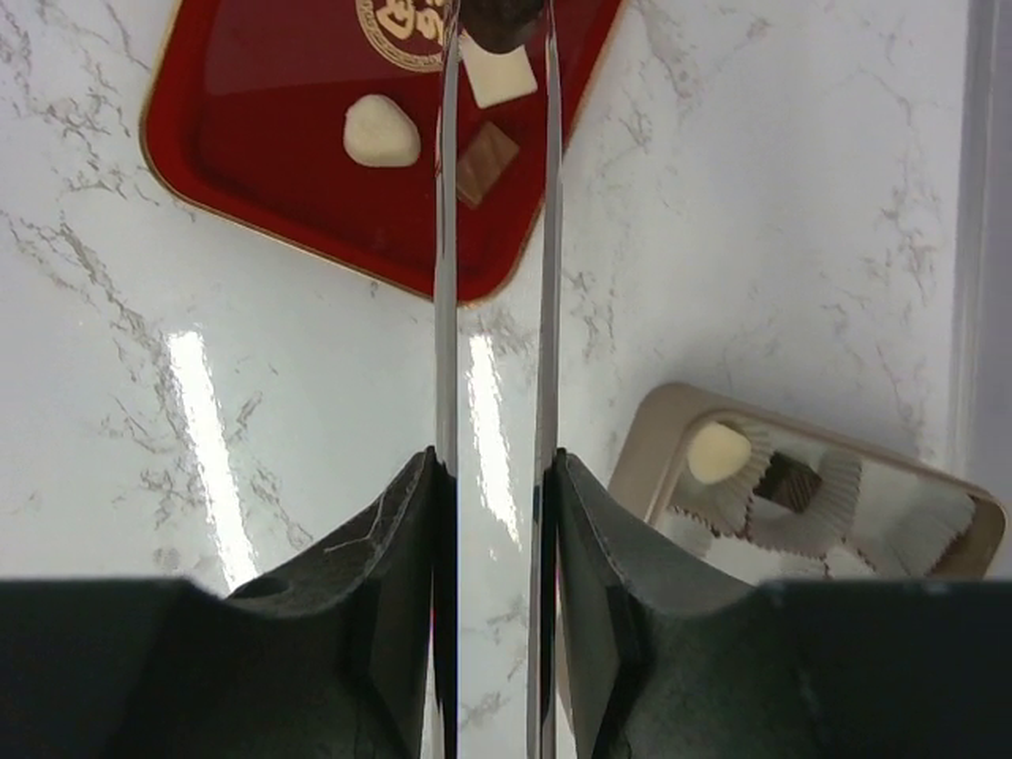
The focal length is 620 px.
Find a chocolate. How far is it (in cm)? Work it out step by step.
Location: (490, 151)
Endpoints: (457, 196), (504, 134)
Apparent span = sqrt((504 - 457)^2 + (196 - 134)^2) = 78 px
Physical span: about 3.4 cm
Distance = focal length * physical span / apparent span = 620 * 3.4 / 78 = 27.0 cm
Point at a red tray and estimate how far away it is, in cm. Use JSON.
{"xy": [258, 79], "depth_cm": 26.8}
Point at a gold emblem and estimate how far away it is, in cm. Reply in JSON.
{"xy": [402, 30], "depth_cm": 27.1}
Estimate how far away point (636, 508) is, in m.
0.295
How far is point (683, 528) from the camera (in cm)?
31.8
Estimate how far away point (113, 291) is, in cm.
27.9
